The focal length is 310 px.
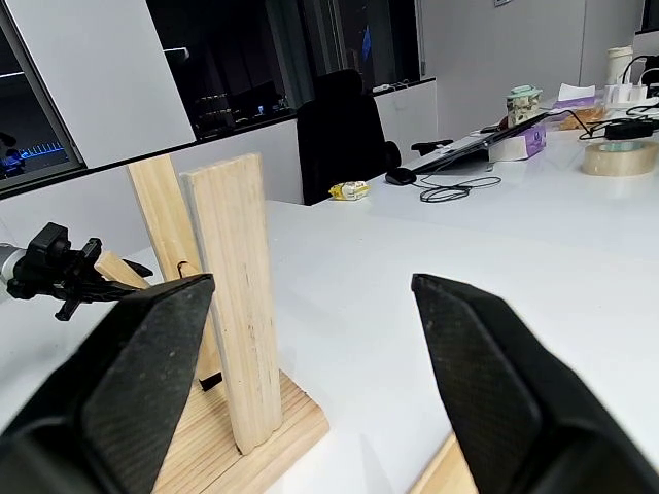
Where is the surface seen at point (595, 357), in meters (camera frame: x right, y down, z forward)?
(0.238, 0.080, 0.269)

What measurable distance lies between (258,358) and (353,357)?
15.6cm

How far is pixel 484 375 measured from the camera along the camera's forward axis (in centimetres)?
6.4

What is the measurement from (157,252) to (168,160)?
79 millimetres

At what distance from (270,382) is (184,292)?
15.4cm

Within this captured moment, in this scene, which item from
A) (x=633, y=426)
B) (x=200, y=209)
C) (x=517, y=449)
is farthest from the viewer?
(x=633, y=426)

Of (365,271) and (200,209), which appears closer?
(200,209)

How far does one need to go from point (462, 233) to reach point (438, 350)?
49.0 centimetres

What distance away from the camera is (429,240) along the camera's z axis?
528 millimetres

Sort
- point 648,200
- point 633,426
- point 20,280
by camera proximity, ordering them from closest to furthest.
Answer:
point 633,426 → point 20,280 → point 648,200

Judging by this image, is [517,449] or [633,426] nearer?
[517,449]

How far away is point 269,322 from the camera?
0.635ft

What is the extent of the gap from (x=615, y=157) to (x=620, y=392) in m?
0.56

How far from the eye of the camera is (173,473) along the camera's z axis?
9.39 inches

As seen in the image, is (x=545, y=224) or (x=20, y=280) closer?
(x=20, y=280)

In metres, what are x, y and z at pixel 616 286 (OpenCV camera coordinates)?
(0.320, 0.023, 0.337)

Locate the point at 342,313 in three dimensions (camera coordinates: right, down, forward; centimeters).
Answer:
(2.9, 6.3, 40.5)

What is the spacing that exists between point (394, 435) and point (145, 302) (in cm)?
24.1

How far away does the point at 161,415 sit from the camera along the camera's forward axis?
7.1cm

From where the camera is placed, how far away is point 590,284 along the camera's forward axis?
0.35 metres

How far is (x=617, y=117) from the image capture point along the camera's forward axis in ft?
2.94

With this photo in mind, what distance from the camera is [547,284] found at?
0.36 m

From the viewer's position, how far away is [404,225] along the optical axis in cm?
60.3
